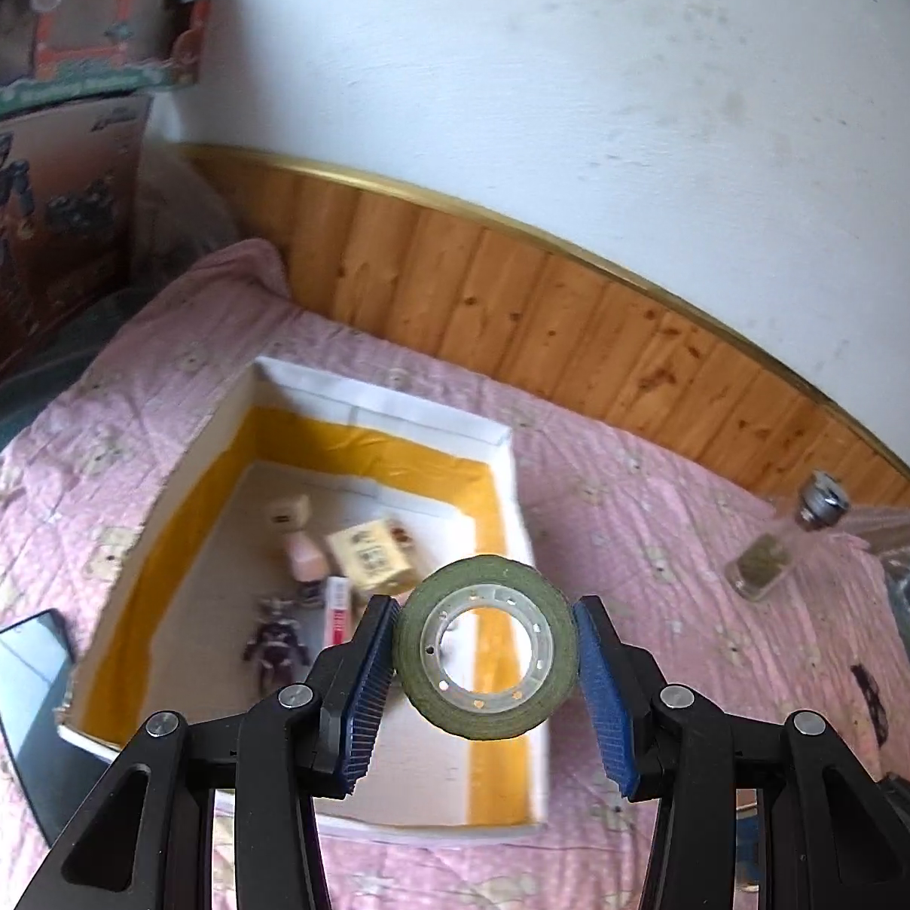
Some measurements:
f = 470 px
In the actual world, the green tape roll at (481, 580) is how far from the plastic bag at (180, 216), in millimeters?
Around 729 millimeters.
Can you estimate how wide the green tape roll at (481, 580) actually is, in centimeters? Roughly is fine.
About 5 centimeters.
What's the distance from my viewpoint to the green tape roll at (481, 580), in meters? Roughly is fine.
The depth is 0.12 meters.
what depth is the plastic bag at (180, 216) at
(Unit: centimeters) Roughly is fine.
Roughly 50 centimeters from the viewpoint.
